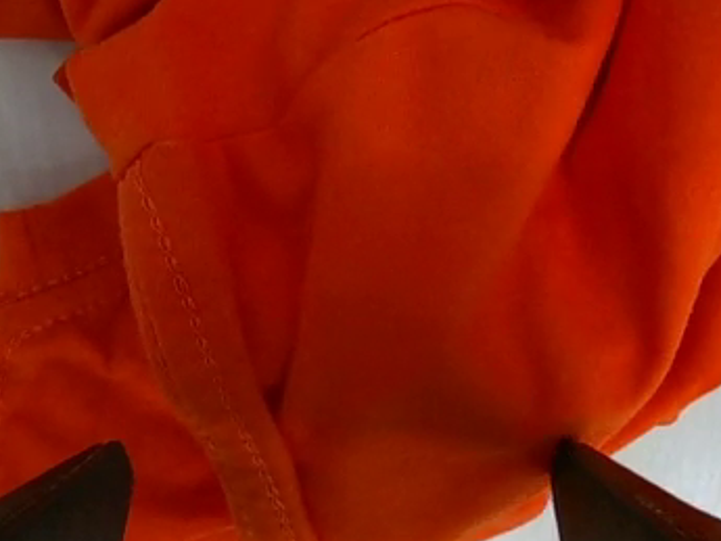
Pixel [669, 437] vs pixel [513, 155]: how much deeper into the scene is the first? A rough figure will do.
120 millimetres.
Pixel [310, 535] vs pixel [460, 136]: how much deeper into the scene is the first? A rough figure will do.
21 millimetres.
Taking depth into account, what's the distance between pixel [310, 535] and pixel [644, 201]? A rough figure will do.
78 millimetres.
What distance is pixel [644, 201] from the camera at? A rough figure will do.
125 millimetres.
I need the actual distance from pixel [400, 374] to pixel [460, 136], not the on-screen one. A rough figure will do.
37 millimetres.
